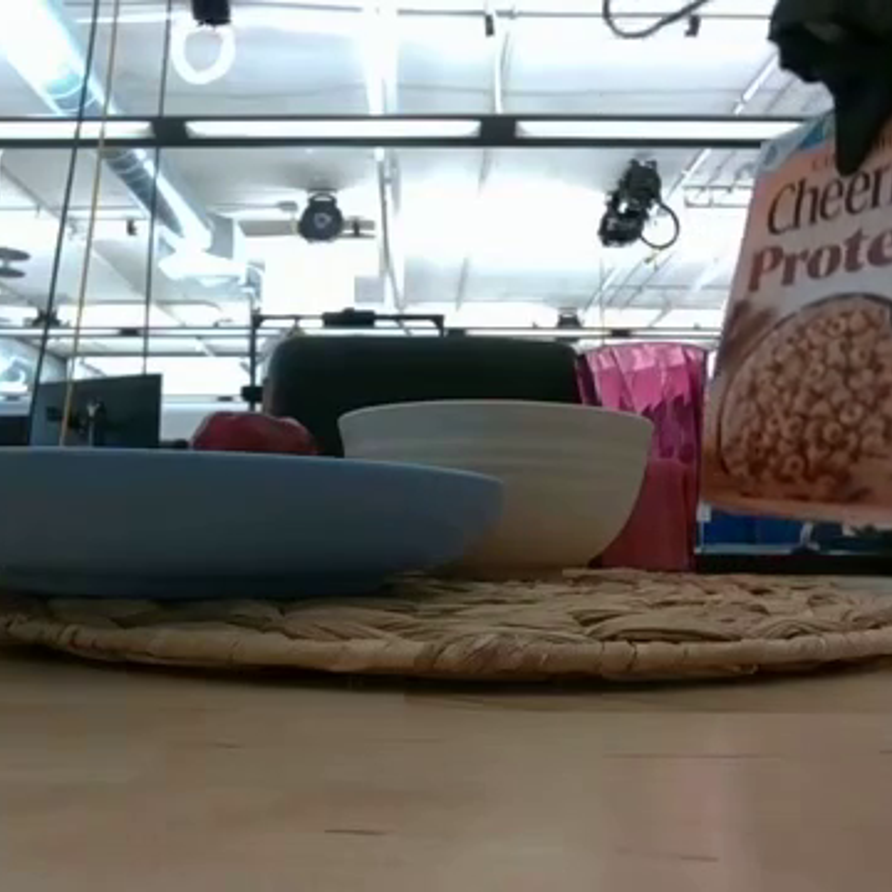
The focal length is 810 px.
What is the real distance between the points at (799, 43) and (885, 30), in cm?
7.7
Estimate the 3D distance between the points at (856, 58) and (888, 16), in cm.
3.3
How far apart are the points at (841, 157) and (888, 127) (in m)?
0.032
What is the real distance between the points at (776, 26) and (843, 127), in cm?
8.6
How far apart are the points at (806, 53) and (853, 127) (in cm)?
8.9
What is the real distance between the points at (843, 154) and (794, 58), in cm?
10.2
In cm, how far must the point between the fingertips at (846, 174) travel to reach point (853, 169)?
0.7
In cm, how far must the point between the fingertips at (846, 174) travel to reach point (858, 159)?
1.2
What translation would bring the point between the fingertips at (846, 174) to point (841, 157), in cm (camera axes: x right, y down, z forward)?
-0.5, -1.1, -0.3
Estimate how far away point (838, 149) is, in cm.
57.3
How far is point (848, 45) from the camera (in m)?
0.545
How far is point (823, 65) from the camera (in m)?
0.561
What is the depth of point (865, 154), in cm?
56.6
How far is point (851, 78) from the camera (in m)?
0.563
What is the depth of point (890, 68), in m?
0.531
